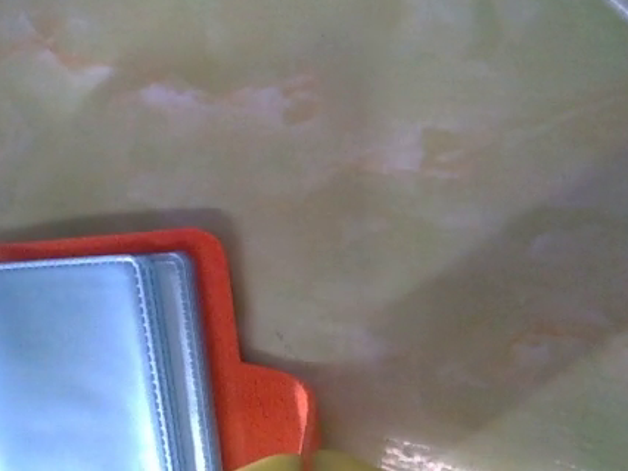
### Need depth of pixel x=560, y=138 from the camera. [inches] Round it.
approximately 4 inches

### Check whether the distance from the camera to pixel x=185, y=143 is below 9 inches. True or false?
true

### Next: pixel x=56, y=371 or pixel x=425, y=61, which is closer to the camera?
pixel x=425, y=61

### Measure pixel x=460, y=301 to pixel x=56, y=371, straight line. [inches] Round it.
approximately 4 inches

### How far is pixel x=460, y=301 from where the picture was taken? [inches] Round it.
approximately 4 inches

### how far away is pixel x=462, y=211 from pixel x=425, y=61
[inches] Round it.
approximately 1 inch

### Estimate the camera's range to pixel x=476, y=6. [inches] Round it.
approximately 4 inches

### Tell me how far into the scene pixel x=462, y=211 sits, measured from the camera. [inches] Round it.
approximately 4 inches

